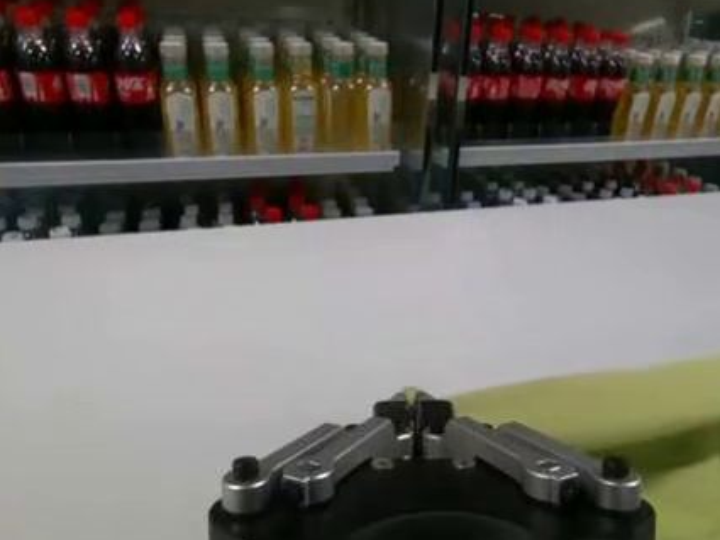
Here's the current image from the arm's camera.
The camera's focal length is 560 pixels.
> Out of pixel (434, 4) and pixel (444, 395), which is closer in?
pixel (444, 395)
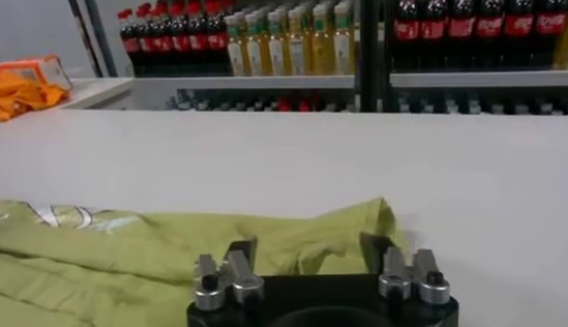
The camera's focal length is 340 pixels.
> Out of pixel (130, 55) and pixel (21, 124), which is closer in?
pixel (21, 124)
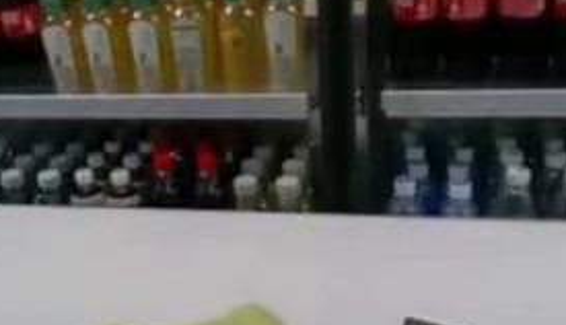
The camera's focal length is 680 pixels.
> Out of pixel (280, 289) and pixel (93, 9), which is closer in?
pixel (280, 289)
